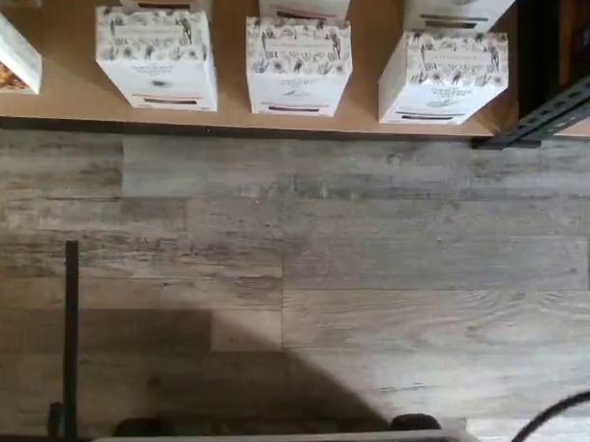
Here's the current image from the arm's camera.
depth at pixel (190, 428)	86 centimeters
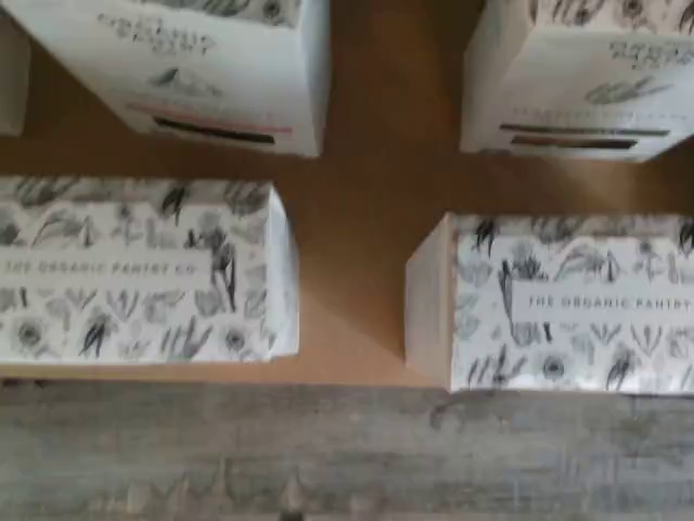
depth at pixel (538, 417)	48 centimeters
